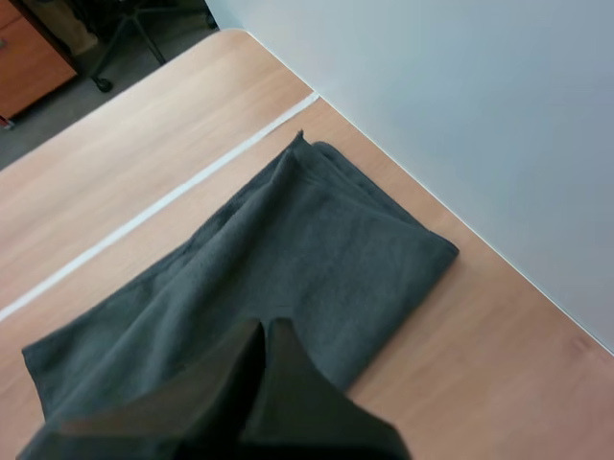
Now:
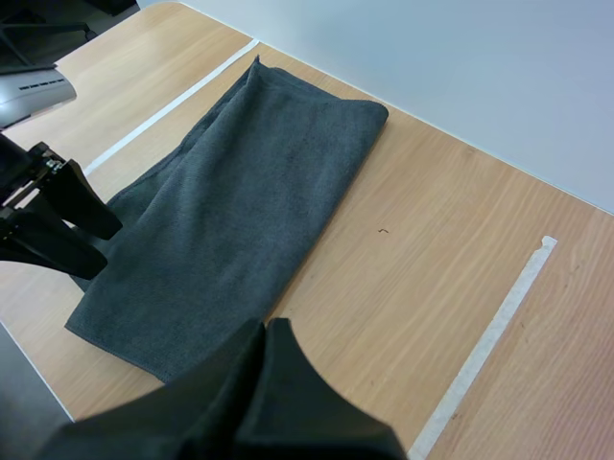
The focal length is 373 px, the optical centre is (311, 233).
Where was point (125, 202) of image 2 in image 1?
[116, 306]
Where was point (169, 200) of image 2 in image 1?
[157, 318]
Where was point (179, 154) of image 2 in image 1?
[186, 253]
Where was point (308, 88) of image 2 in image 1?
[359, 182]
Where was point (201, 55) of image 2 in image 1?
[249, 109]
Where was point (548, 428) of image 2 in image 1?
out of view
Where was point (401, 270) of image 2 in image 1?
out of view
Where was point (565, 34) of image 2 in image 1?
out of view
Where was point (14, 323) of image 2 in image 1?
out of view
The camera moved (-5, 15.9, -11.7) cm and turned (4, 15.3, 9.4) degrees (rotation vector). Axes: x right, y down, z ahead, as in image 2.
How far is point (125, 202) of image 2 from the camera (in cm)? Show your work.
Same point in image 1: (116, 306)
Lens distortion: small
Corrected for the turn = (116, 306) rotated by (-4, -15.3, -9.4) degrees = (-20, 399)
Shift in y = 399 - 202 = 197 px
Pixels from centre = 399 - 233 = 166 px
Depth = (focal length × move down - pixels from centre × move ahead) / shift = (373 × 15.9 - 166 × (-11.7)) / 197 = (5930.7 - (-1942.2)) / 197 = 7872.9 / 197 = 40.0 cm
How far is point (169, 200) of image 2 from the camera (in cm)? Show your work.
Same point in image 1: (157, 318)
Lens distortion: small
Corrected for the turn = (157, 318) rotated by (-4, -15.3, -9.4) degrees = (40, 400)
Shift in y = 400 - 200 = 200 px
Pixels from centre = 400 - 233 = 167 px
Depth = (focal length × move down - pixels from centre × move ahead) / shift = (373 × 15.9 - 167 × (-11.7)) / 200 = (5930.7 - (-1953.9)) / 200 = 7884.6 / 200 = 39.4 cm
